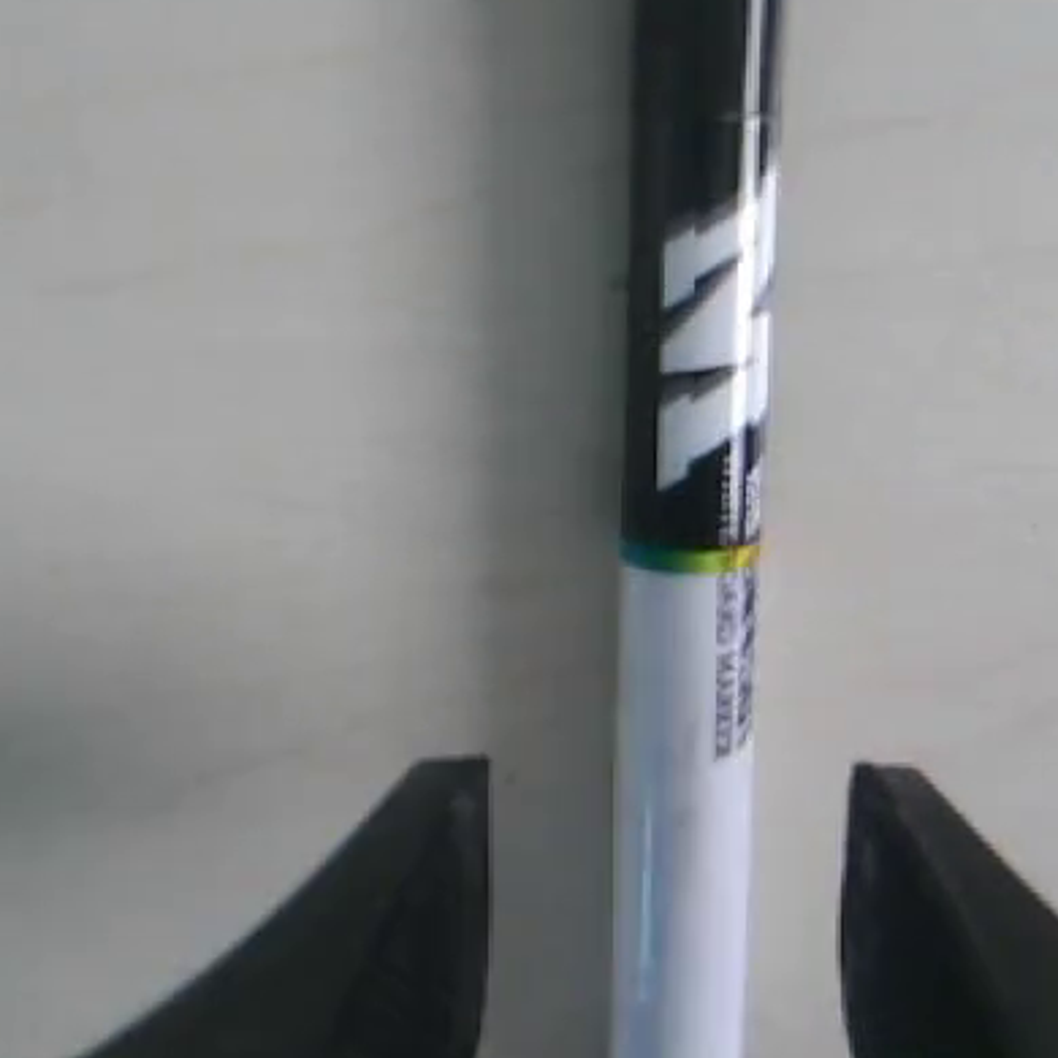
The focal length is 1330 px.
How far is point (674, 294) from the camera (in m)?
0.13
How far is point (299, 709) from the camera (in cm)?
14.3
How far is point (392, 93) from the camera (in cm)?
13.0
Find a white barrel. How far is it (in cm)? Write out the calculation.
Location: (684, 869)
Edges: (618, 838), (751, 841)
Size in pixels = sqrt((751 - 618)^2 + (841 - 838)^2) = 133 px
Actual size ≈ 1.4 cm
Distance = focal length * actual size / size in pixels = 1330 * 1.4 / 133 = 14.0 cm
